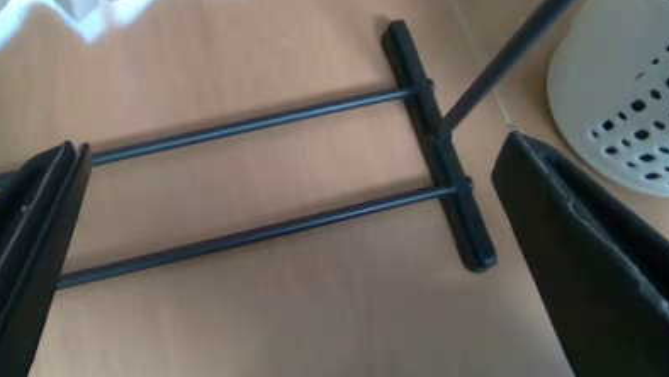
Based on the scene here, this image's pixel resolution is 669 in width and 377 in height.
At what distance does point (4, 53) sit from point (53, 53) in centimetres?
7.8

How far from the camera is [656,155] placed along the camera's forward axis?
31.30 inches

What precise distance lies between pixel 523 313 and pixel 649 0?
1.373 ft

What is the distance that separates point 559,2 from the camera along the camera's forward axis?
0.55m

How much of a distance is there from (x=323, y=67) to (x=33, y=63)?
1.514 feet

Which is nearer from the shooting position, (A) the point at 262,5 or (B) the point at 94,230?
(B) the point at 94,230

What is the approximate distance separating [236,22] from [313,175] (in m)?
0.29

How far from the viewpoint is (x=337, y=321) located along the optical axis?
767 millimetres

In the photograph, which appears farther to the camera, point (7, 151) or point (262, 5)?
point (262, 5)

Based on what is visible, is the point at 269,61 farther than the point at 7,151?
Yes

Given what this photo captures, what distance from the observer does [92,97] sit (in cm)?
81.0

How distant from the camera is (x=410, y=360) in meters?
0.77

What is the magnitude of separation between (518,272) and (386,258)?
0.19 meters

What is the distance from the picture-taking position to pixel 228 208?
0.79 metres

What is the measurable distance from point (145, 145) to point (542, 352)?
2.045 ft

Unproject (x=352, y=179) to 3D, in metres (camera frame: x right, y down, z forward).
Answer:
(0.022, -0.014, 0.838)

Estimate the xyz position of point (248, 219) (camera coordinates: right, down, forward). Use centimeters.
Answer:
(-12.6, 4.5, 79.2)

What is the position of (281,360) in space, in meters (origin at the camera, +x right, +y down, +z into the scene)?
(-0.073, 0.229, 0.738)

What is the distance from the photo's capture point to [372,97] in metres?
0.87

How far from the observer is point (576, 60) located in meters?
0.84

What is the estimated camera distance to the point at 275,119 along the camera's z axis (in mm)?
834
